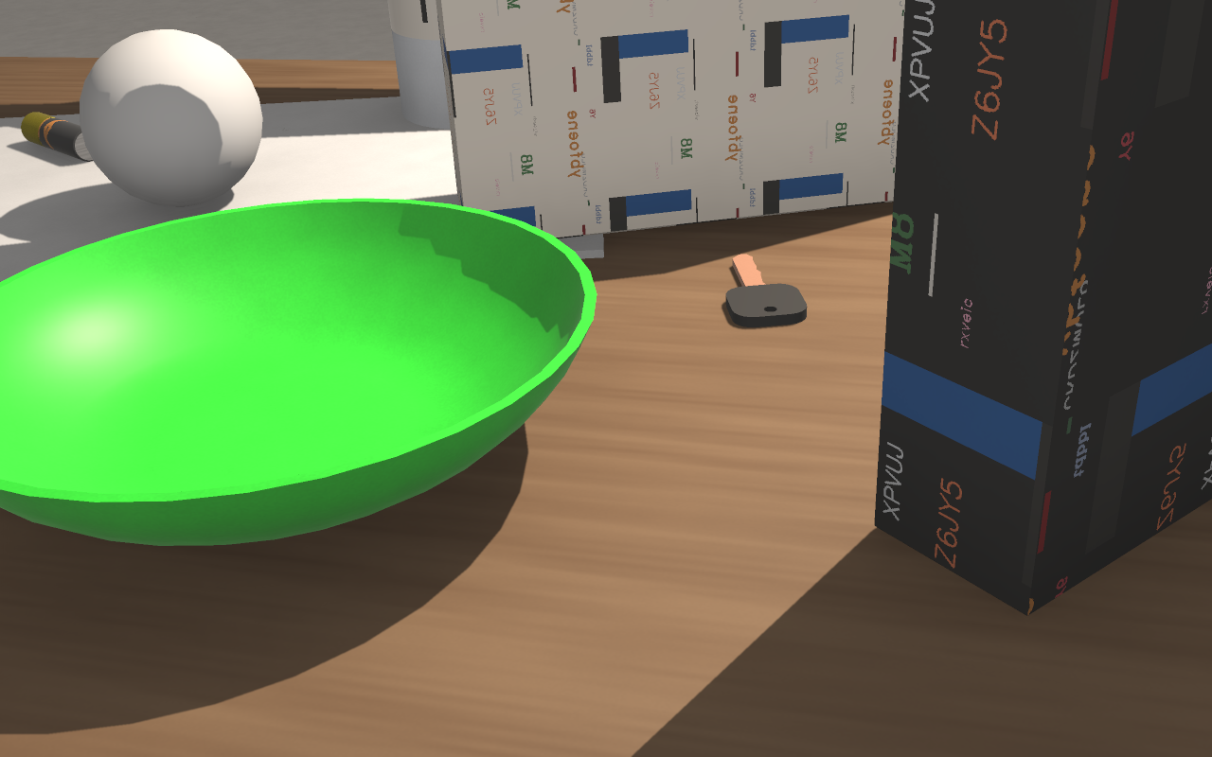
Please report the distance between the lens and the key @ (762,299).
39.0 centimeters
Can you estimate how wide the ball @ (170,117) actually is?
6.4 centimeters
